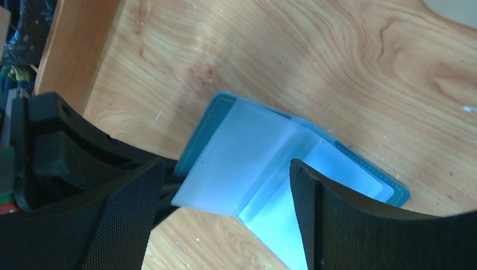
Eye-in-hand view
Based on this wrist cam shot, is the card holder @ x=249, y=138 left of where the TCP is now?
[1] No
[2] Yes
[1]
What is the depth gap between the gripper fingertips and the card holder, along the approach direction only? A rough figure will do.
22 mm
